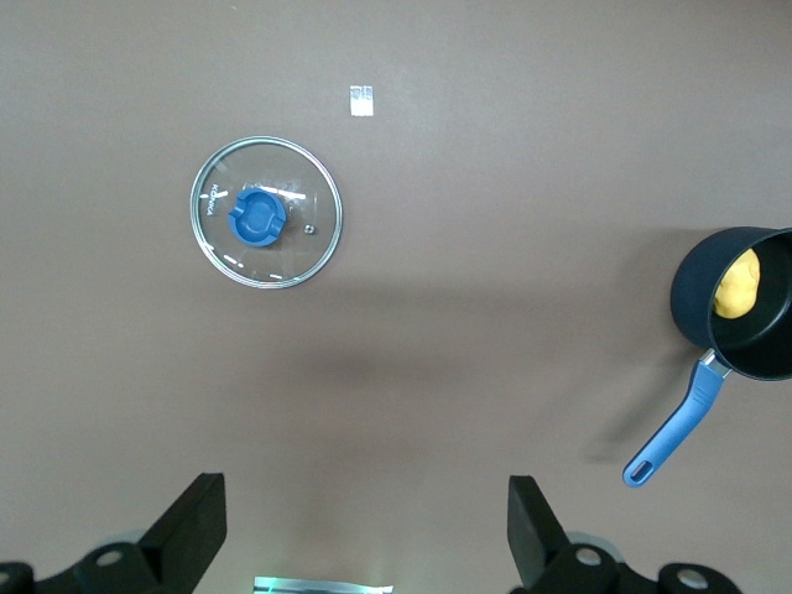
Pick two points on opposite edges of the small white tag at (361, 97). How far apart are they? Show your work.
Actual size ≈ 3.2 cm
Edges: (361, 86), (361, 116)
Size in the image = 116 − 86 = 30 px
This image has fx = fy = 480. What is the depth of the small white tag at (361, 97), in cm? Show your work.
Depth = focal length × actual size ÷ size in the image = 480 × 3.2 ÷ 30 = 51.2 cm
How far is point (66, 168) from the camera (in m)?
0.530
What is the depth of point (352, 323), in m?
0.585
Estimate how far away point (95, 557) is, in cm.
10.2
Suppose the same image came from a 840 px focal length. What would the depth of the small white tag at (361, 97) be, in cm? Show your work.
Depth = focal length × actual size ÷ size in the image = 840 × 3.2 ÷ 30 = 89.6 cm
